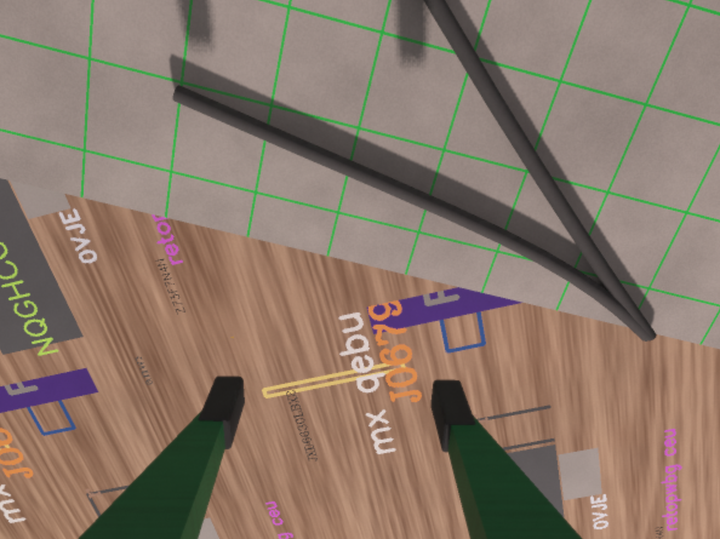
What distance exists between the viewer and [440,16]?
6.74 inches

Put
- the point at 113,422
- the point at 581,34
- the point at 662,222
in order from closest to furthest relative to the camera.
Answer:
the point at 581,34, the point at 662,222, the point at 113,422

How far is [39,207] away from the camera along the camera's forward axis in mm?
200

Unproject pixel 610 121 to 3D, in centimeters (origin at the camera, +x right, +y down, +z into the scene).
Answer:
(9.5, -5.6, 18.9)

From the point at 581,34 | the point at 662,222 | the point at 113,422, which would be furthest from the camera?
the point at 113,422

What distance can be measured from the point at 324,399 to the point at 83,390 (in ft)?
0.377

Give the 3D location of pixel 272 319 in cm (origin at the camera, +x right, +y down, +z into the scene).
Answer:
(-3.9, 2.2, 21.8)

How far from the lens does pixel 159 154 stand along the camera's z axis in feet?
0.631

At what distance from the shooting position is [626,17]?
177 mm

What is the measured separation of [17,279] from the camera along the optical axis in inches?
8.30

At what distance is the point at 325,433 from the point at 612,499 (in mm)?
152

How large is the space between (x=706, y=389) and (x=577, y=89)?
15.4 cm

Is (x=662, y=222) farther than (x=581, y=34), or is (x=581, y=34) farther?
(x=662, y=222)

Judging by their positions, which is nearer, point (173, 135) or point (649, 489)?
point (173, 135)

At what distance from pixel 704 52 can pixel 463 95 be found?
8.7cm

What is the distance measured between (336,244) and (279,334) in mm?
51

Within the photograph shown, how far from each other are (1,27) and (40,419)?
17.4 cm

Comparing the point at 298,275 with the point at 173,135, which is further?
the point at 298,275

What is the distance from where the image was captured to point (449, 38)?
0.175m

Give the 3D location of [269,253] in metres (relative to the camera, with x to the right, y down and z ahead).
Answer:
(-0.039, -0.007, 0.208)

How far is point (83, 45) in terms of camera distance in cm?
17.9

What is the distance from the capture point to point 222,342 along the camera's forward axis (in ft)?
0.728

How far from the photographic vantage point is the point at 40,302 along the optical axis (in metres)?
0.215
